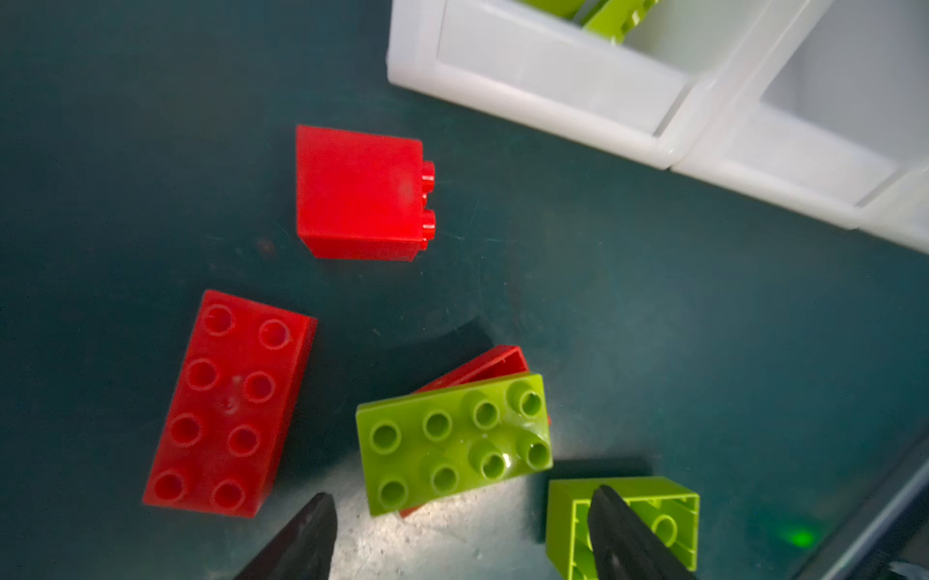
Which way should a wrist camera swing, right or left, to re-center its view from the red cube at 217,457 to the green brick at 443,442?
right
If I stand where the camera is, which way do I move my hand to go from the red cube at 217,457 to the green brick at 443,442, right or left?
right
